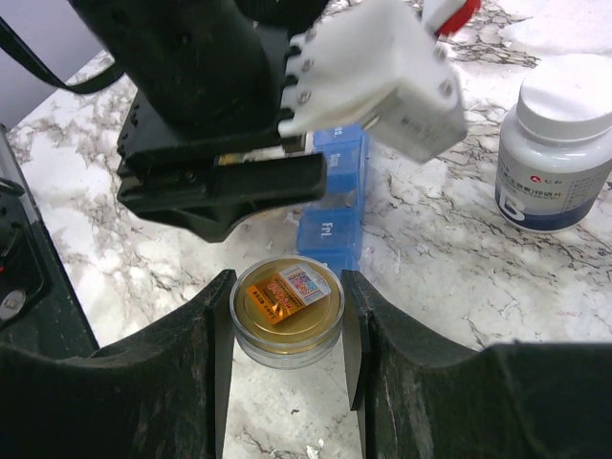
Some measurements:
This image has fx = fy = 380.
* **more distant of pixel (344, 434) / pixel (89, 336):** pixel (89, 336)
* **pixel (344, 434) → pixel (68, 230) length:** 33.4 centimeters
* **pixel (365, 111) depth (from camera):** 13.7 centimeters
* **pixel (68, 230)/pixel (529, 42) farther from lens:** pixel (68, 230)
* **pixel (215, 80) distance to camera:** 14.6 centimeters
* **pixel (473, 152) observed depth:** 25.5 centimeters
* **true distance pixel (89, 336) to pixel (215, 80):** 25.2 centimeters
